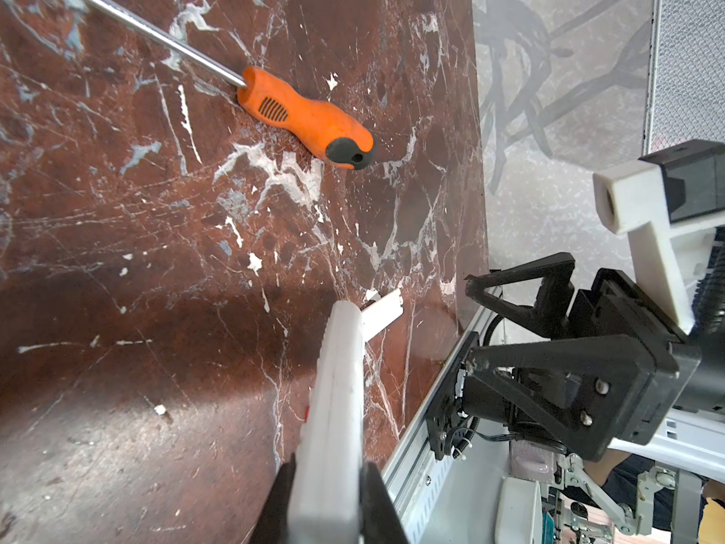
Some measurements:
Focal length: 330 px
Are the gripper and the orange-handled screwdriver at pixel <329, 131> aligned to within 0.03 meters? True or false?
false
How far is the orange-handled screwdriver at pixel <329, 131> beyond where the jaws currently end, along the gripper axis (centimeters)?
15.6
